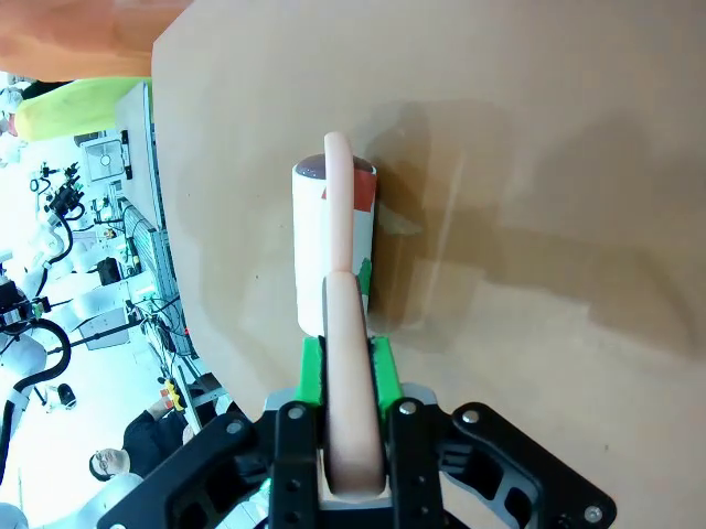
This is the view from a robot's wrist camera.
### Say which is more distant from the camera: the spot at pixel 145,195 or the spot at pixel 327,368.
the spot at pixel 145,195

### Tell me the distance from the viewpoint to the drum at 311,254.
0.209 m

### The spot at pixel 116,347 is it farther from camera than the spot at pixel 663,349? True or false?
true

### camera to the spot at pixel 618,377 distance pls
0.140 m

